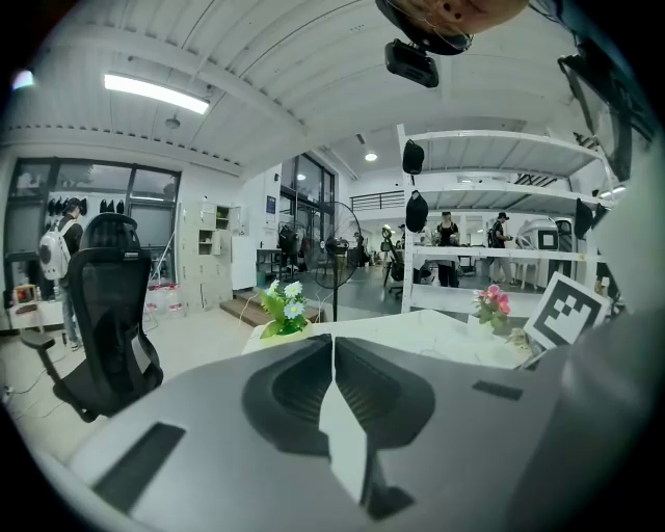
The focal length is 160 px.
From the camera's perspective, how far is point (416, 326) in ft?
1.45

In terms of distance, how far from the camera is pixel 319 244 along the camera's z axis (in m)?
1.40

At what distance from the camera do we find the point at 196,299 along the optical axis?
6.849ft

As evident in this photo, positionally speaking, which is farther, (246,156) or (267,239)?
(267,239)

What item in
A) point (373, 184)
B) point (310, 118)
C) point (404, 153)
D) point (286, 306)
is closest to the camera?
point (286, 306)

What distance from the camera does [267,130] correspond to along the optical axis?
6.108ft

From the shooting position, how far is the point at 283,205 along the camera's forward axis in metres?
4.42

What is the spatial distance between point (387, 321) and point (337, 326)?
172 mm

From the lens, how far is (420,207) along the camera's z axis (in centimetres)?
86.0

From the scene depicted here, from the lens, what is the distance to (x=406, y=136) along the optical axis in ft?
2.96

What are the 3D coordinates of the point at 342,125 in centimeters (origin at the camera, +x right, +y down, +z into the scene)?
(13.1, -186.9, 169.1)

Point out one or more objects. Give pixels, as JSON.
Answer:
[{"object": "black office chair", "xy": [105, 311]}]

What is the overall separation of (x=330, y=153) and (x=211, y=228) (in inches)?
215.20

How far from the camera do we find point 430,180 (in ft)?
14.56

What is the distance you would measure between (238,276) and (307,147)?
2.56 meters

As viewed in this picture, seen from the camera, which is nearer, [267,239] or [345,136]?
[345,136]

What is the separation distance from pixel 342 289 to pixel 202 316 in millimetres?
2499

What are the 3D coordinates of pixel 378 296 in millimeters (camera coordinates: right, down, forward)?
(728, 519, 2382)
